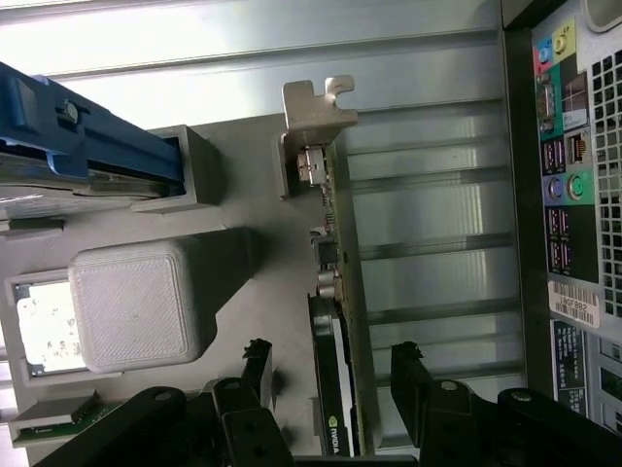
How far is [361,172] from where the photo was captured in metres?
0.228

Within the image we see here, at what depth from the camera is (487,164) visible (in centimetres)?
22.4

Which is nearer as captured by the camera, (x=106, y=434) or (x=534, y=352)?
(x=106, y=434)

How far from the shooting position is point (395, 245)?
0.756ft

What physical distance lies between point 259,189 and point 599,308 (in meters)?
0.182

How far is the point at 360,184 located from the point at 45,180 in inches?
6.40

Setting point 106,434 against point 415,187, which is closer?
point 106,434

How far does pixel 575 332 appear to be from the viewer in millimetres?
214

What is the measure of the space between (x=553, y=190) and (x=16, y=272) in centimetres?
30.8

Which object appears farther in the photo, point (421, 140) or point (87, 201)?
point (421, 140)

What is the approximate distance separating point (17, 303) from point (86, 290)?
177 mm

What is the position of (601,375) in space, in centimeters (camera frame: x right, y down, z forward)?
(16.0, 7.5, 20.8)

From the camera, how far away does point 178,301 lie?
0.085 metres

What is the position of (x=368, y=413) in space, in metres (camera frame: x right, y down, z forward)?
(0.035, 0.104, 0.227)

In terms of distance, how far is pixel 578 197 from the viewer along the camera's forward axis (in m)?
0.182

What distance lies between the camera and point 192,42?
0.223 metres

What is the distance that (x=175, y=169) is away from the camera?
7.00 inches
